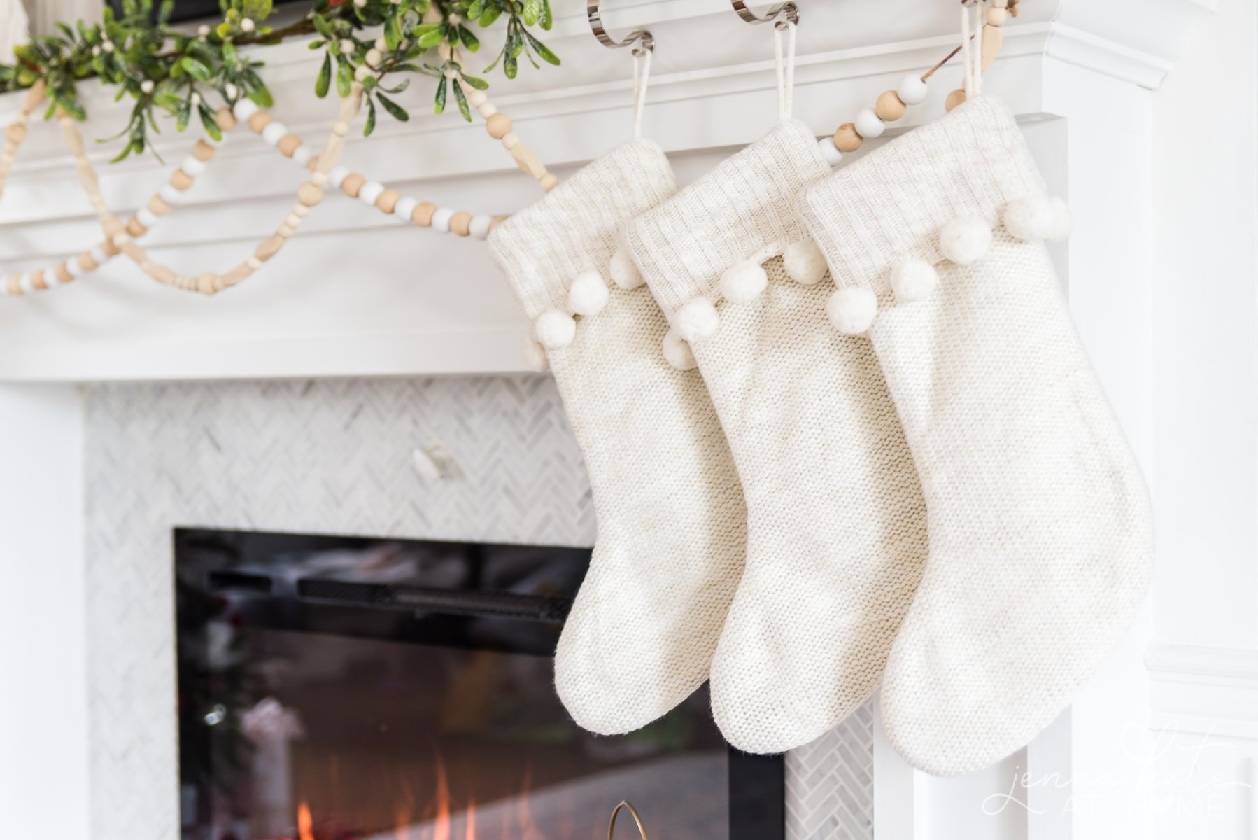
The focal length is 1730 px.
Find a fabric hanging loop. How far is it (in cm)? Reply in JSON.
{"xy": [785, 67], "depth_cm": 142.1}
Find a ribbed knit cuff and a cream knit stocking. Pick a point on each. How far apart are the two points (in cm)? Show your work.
Ribbed knit cuff: pixel (917, 192), depth ≈ 127.6 cm
Cream knit stocking: pixel (986, 436), depth ≈ 124.4 cm
Offset in the image plane ≈ 18.5 cm
Depth offset = 127.6 − 124.4 = 3.2 cm
Distance = √(offset in the image plane² + depth offset²) = √(18.5² + 3.2²) = 18.8 cm
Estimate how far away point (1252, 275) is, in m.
1.454
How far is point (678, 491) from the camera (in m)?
1.416
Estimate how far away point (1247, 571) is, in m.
1.465
